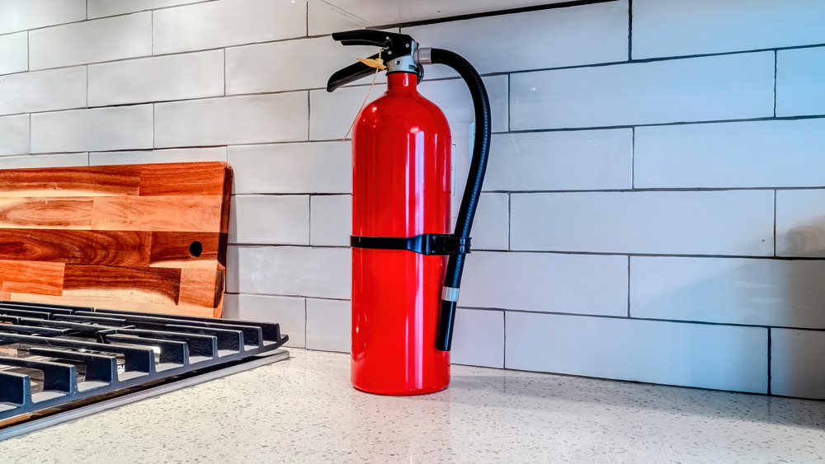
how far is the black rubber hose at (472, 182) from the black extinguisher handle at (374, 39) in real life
198 millimeters

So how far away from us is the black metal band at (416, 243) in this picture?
896 millimeters

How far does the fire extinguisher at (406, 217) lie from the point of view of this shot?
894 millimeters

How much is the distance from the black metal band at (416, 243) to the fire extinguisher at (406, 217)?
29 millimeters

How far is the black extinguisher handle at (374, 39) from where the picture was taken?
947 millimeters

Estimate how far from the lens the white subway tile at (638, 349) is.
986 millimeters

